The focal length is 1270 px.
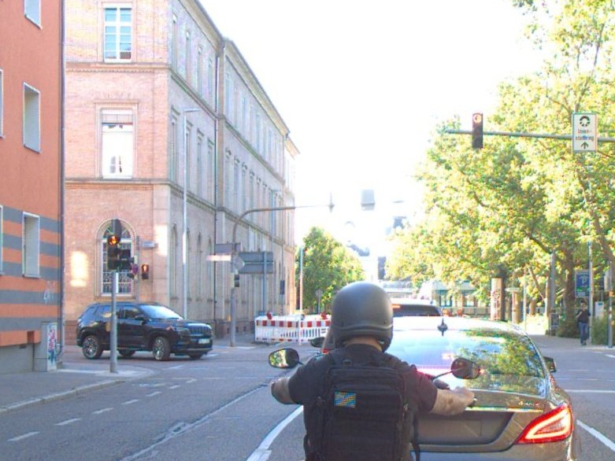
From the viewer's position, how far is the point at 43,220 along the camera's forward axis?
30352 mm

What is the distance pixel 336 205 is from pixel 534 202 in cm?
2055

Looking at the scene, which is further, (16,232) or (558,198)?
(558,198)

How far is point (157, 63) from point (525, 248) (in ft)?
103

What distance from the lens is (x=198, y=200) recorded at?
182 ft

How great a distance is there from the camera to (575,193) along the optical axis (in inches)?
2166

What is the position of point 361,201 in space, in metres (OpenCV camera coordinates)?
(2.20, -1.12, 51.96)

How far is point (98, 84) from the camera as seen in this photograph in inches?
1949

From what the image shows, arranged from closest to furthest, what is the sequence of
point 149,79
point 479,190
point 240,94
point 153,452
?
point 153,452 → point 149,79 → point 240,94 → point 479,190

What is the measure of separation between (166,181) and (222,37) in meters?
13.5

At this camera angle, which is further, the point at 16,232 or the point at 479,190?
the point at 479,190

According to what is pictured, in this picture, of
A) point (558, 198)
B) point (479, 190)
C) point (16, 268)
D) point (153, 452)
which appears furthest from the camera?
point (479, 190)

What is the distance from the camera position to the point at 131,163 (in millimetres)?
49867

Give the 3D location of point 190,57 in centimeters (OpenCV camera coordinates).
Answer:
(-489, -692, 5486)

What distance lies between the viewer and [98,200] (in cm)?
4928

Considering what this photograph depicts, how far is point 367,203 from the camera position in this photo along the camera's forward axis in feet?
171

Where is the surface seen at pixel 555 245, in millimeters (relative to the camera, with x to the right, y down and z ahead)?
(13441, 721, 68260)

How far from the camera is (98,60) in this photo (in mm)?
49504

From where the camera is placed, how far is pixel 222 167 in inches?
2422

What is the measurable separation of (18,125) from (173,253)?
2285cm

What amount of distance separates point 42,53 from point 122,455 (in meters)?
18.3

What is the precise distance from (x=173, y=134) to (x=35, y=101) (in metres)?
21.1

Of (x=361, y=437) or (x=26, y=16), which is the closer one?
(x=361, y=437)
